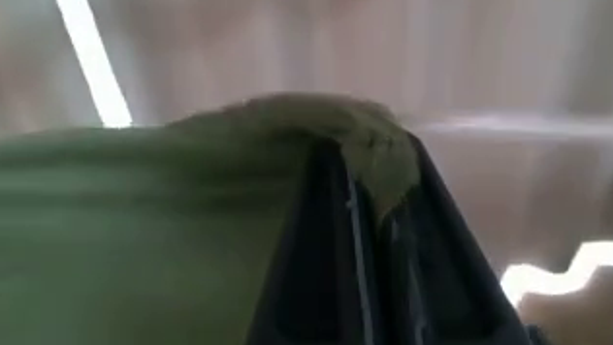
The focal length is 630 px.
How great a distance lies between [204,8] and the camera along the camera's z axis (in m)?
0.71

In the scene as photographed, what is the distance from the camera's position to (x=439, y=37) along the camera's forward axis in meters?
0.86

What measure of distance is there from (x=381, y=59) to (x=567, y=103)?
0.38m

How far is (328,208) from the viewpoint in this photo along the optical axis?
0.10 meters

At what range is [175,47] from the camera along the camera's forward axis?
74.3cm

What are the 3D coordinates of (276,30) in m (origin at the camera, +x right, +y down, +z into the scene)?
(-0.036, -0.165, 0.727)

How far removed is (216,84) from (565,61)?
0.52 m

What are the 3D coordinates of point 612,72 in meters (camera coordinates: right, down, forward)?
(0.479, -0.157, 0.982)

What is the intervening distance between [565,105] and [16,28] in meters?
0.80

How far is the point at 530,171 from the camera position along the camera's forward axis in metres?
1.08

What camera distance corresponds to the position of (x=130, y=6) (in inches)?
26.44

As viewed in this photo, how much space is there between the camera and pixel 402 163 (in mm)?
108

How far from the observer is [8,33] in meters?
0.66

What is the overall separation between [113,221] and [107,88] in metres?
0.58

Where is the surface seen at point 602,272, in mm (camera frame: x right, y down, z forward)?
(635, 215, 1343)

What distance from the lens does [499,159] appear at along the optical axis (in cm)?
103.4
